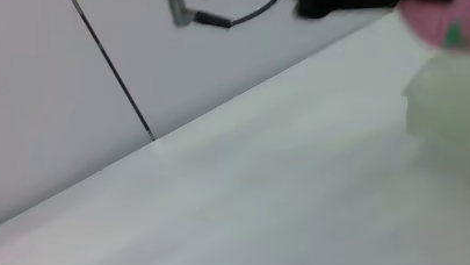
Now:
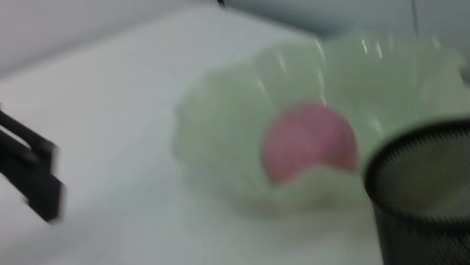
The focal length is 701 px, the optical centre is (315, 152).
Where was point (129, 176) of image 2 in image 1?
[364, 163]
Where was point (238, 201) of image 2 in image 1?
out of view
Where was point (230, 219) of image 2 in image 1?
[467, 191]
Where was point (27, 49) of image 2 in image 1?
[255, 69]
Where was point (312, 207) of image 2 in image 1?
out of view
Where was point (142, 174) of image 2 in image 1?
[375, 161]
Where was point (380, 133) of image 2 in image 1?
out of view
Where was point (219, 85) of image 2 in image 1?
[442, 71]
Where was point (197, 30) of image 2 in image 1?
[404, 33]
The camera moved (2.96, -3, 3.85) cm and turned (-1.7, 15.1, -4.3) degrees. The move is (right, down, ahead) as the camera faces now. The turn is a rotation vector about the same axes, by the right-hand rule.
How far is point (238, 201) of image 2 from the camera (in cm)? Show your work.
Match in image 1: out of view, so can't triangulate
Depth ≈ 49.5 cm
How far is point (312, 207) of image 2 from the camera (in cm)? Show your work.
Match in image 1: out of view, so can't triangulate
Depth ≈ 46.4 cm
